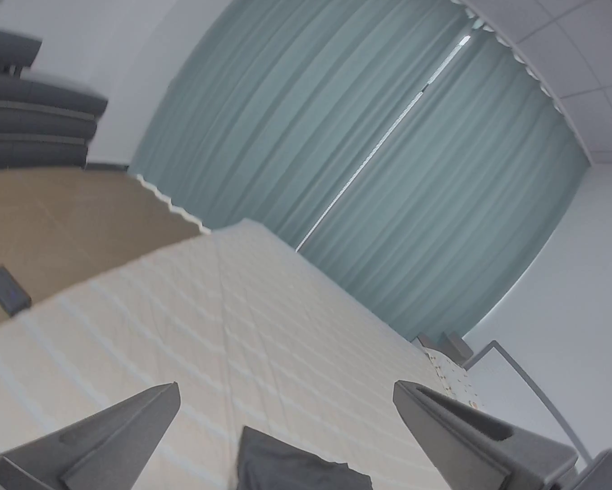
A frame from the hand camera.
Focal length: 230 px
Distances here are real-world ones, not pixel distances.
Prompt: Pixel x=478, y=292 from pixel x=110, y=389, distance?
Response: Approximately 7.5 ft

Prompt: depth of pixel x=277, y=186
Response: Approximately 5.5 ft

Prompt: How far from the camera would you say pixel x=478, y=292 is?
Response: Approximately 5.6 ft

